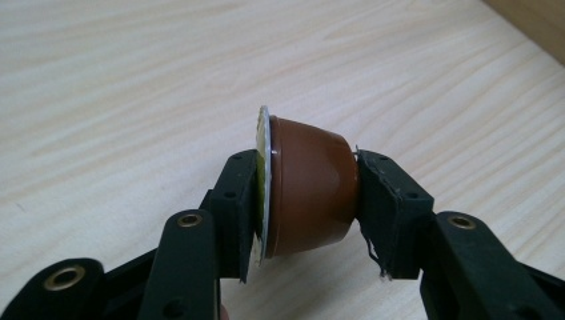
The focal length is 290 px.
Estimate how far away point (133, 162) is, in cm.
14.6
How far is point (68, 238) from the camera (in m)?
0.127
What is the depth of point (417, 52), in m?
0.193
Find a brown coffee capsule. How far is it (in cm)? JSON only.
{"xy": [309, 194], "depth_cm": 8.6}
